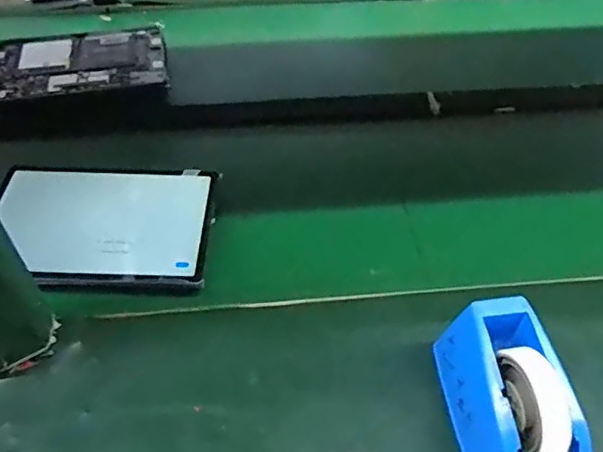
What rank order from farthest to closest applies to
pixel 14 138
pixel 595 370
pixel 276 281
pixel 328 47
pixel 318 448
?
pixel 328 47, pixel 14 138, pixel 276 281, pixel 595 370, pixel 318 448

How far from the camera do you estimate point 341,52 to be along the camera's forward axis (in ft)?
2.883

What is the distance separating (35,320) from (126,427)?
13.2 centimetres

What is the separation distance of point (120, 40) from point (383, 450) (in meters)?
0.734

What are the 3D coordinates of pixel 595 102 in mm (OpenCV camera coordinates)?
(437, -185, 846)

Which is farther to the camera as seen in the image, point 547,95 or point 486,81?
point 486,81

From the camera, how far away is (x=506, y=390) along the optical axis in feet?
1.475

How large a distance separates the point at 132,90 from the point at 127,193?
0.226m

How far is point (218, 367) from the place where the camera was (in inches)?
20.76

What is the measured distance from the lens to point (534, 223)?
696 millimetres

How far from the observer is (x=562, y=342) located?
22.48 inches

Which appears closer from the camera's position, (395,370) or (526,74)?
(395,370)

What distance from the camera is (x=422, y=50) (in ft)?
2.955

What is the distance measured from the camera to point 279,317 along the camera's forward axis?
0.569 m

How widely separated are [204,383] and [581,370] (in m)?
0.364

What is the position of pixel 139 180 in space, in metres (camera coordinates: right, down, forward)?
(-0.197, -0.055, 0.674)

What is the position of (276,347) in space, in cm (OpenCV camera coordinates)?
(-2.4, 11.7, 54.2)

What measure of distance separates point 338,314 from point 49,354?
0.943 ft

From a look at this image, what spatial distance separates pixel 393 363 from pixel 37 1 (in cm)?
95.1

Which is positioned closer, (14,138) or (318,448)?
(318,448)

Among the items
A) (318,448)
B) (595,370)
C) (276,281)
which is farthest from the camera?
(276,281)

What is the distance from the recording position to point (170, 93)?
0.811 metres

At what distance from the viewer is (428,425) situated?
0.500m
